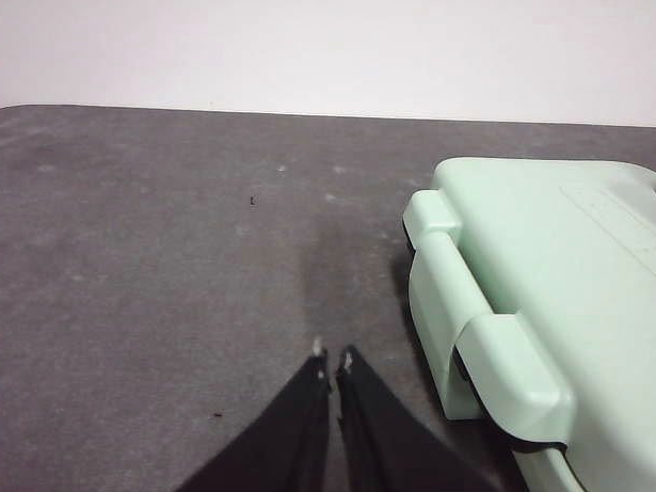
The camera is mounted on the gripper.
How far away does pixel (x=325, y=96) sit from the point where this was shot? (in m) about 0.686 m
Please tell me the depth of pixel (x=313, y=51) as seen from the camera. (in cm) about 65.1 cm
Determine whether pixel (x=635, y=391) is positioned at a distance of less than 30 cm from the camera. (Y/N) Y
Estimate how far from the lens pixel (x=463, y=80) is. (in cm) about 69.2 cm
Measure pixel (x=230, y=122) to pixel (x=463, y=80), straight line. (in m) about 0.333 m
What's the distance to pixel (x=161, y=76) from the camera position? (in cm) about 64.9 cm
